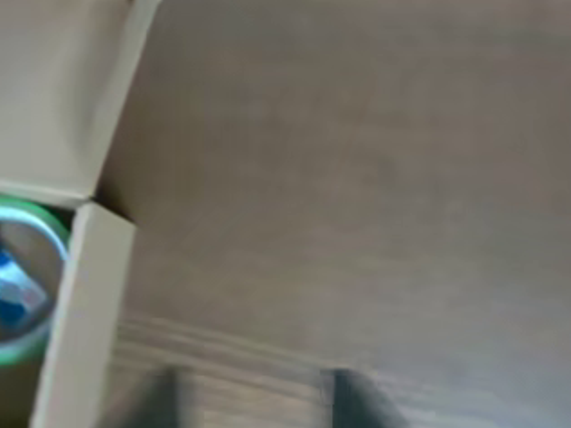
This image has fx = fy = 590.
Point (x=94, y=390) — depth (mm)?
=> 348 mm
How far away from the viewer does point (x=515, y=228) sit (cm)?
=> 38.1 cm
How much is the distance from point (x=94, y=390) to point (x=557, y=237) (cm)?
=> 30.1 cm
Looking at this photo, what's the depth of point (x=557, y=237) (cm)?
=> 38.1 cm
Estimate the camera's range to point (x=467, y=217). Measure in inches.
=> 15.0 in
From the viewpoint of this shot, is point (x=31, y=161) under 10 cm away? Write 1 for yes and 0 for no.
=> 0
